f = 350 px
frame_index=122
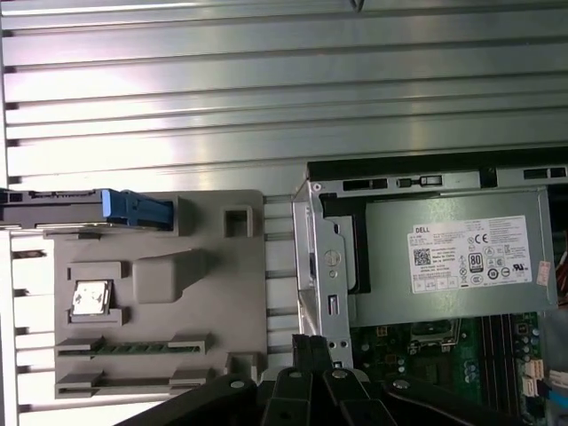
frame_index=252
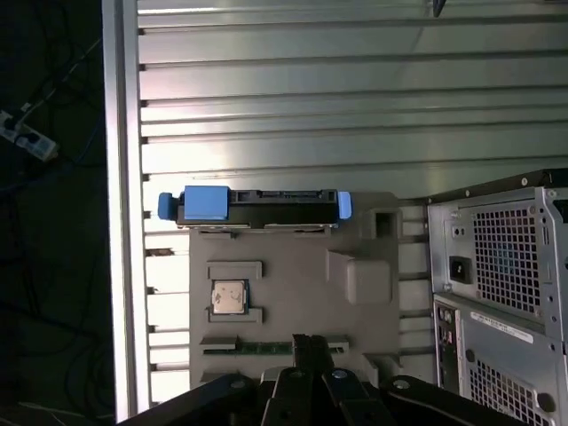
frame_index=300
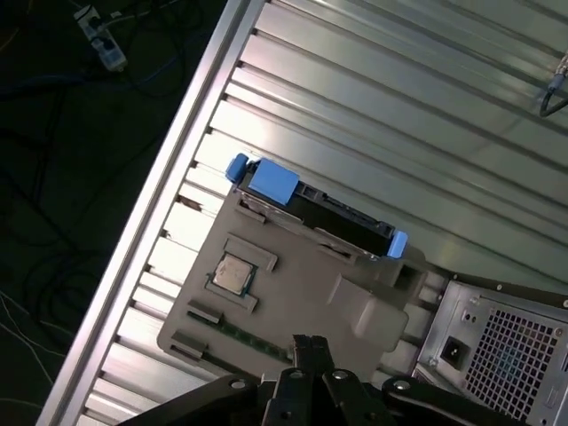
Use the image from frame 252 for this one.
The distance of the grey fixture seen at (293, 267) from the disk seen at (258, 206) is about 16 centimetres.
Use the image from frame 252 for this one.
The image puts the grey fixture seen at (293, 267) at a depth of 36 centimetres.
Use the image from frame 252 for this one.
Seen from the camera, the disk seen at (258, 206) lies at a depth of 22 centimetres.
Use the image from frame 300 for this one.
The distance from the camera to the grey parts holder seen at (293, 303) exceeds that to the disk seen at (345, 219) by 14 centimetres.
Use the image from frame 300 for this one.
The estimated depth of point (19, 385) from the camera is 117 centimetres.
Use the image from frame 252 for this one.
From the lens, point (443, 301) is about 34 centimetres away.
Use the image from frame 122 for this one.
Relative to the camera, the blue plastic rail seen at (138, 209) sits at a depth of 25 centimetres.
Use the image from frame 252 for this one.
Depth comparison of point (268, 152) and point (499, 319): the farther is point (268, 152).
